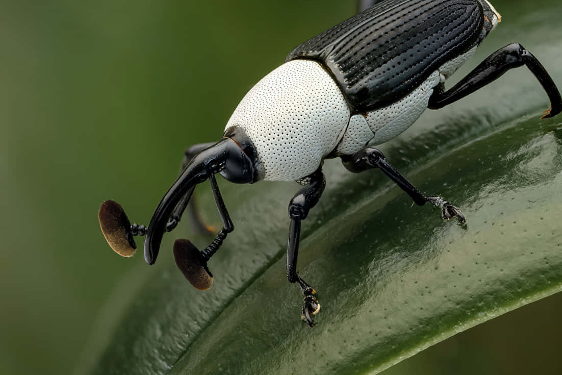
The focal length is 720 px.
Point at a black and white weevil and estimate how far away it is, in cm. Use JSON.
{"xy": [337, 115], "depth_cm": 2.4}
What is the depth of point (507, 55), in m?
0.024
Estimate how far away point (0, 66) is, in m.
0.027
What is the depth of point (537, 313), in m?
0.024
